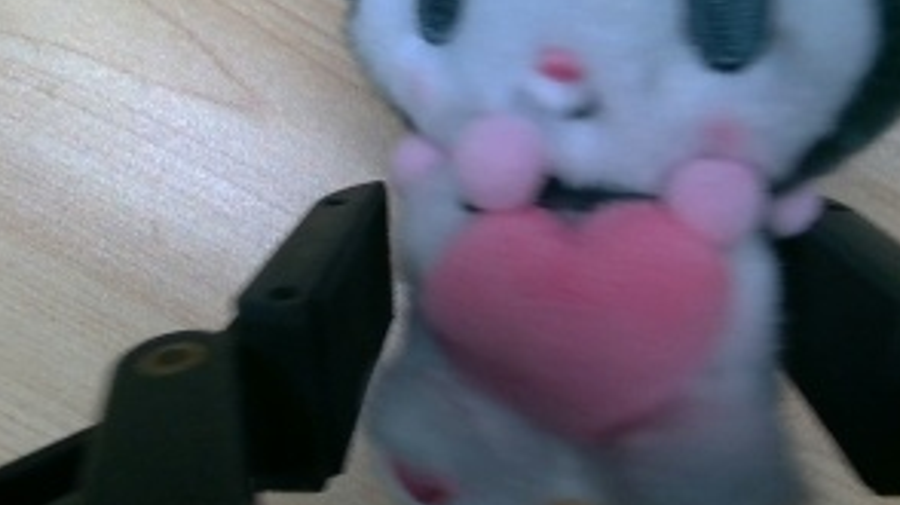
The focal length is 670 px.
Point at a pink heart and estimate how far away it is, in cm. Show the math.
Pixel: (577, 307)
Endpoints: (478, 221), (681, 384)
Span in pixels = √((681 - 478)² + (384 - 221)²) = 260 px
Physical span ≈ 2.9 cm
Distance = focal length × physical span / span in pixels = 670 × 2.9 / 260 = 7.5 cm
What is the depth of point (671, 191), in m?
0.075
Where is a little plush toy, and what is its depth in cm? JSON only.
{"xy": [662, 13], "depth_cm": 6.9}
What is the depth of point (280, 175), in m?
0.116
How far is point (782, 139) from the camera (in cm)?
7.3
